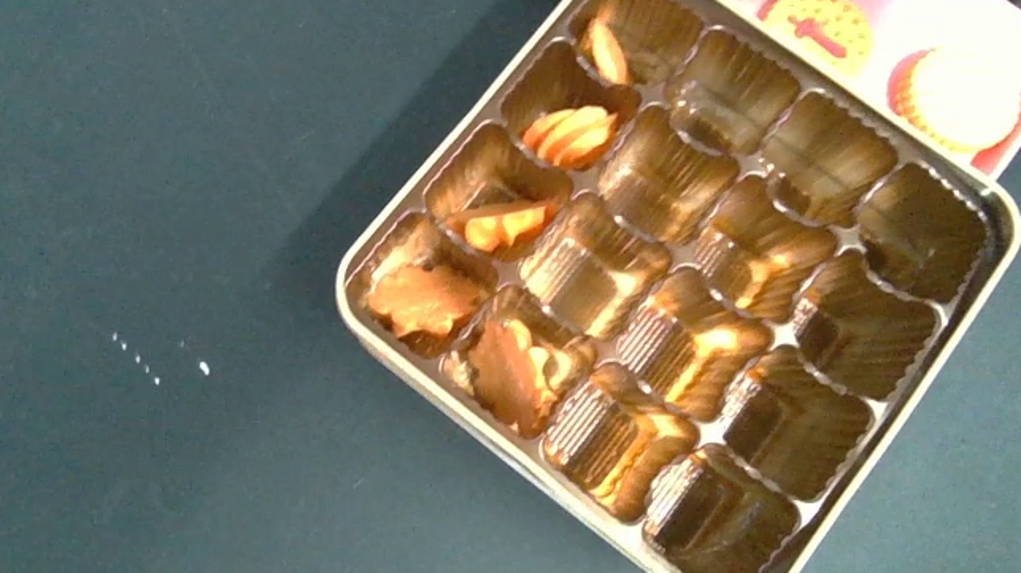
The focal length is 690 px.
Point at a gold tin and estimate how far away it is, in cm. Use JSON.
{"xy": [843, 265], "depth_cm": 25.2}
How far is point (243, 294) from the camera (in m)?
0.293
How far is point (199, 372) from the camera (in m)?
0.288
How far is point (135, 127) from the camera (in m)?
0.306
